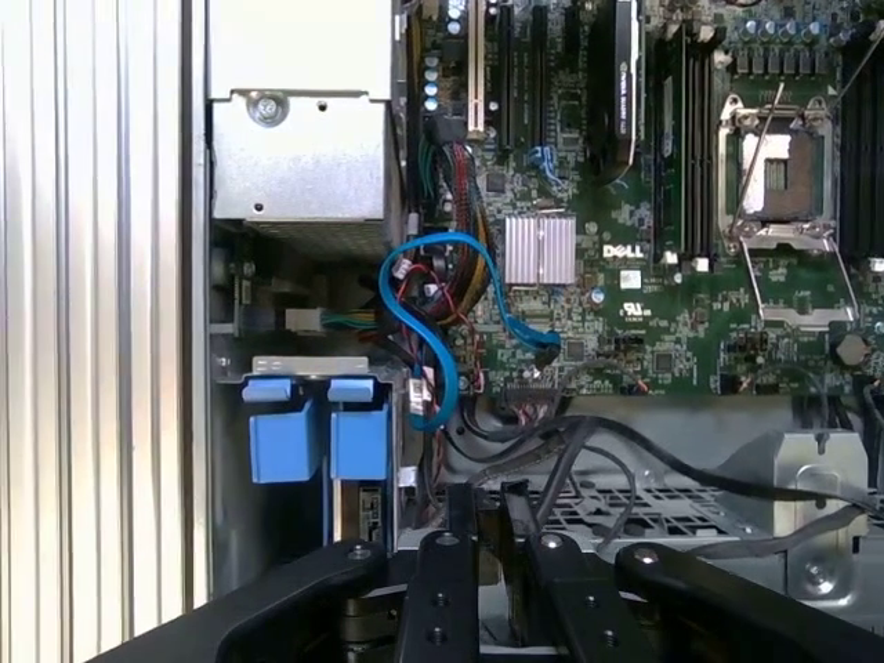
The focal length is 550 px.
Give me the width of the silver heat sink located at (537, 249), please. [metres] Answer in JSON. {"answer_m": 0.044}
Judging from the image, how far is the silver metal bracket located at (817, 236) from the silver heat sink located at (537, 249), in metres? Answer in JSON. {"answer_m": 0.181}
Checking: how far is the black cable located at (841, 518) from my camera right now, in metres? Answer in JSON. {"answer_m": 0.245}
